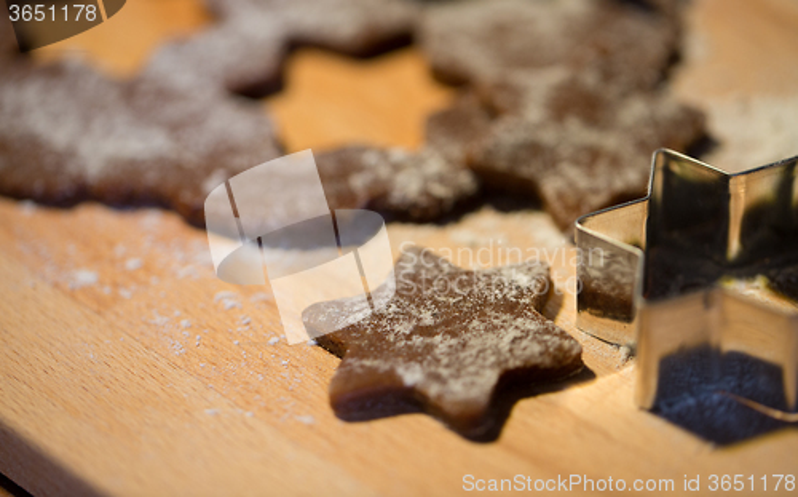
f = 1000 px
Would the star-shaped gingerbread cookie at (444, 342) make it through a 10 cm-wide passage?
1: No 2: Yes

2

